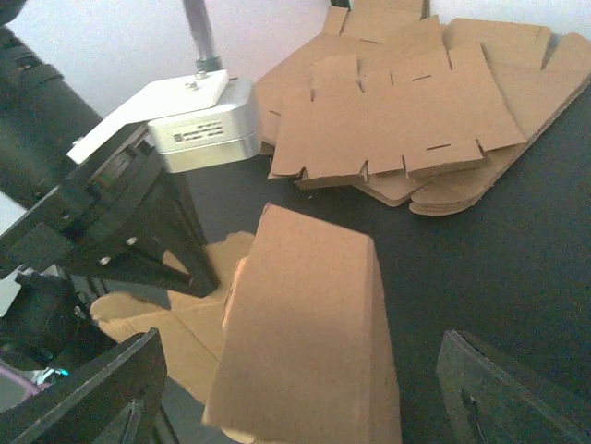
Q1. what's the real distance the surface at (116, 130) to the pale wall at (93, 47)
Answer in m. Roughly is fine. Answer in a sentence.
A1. Taking depth into account, the surface at (116, 130) and the pale wall at (93, 47) are 0.56m apart.

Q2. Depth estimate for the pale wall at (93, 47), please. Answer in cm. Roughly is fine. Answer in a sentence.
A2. The estimated depth of the pale wall at (93, 47) from the camera is 58cm.

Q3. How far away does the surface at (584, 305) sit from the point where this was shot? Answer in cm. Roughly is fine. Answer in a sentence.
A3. From the lens, the surface at (584, 305) is about 32cm away.

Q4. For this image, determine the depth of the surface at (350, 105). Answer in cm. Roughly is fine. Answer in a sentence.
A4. Measured from the camera, the surface at (350, 105) is 60cm away.

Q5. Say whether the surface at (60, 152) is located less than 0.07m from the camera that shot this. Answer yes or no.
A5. no

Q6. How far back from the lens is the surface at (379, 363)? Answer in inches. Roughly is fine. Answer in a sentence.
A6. The range from the camera to the surface at (379, 363) is 5in.

